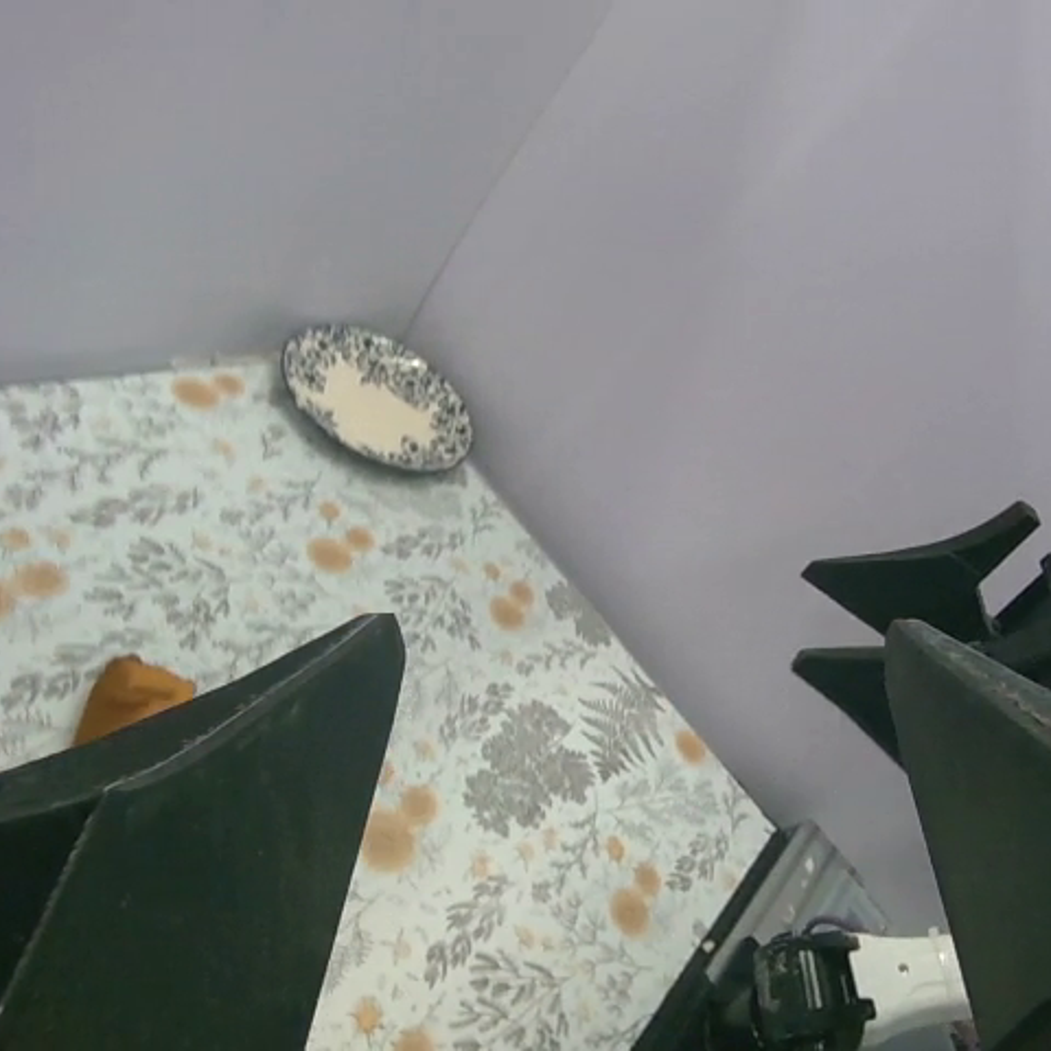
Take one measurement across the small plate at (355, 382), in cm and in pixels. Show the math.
True size ≈ 21.4 cm
Edge pixels: (289, 339), (464, 456)
Apparent size = √((464 − 289)² + (456 − 339)²) = 211 px
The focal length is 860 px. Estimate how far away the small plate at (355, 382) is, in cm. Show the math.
Distance from the camera = focal length × true size ÷ apparent size = 860 × 21.4 ÷ 211 = 87.2 cm
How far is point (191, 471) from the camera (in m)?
0.727
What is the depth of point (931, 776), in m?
0.127
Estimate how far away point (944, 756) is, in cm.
12.1
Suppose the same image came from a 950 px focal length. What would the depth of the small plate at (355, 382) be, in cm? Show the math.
Distance from the camera = focal length × true size ÷ apparent size = 950 × 21.4 ÷ 211 = 96.4 cm
